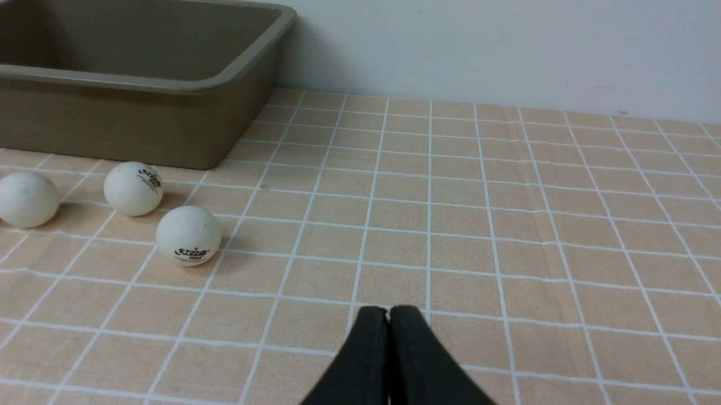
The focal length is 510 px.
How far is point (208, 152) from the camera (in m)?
0.429
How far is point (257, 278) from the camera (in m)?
0.341
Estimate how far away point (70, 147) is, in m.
0.446
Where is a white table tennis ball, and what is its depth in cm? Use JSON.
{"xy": [133, 183], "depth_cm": 36.7}
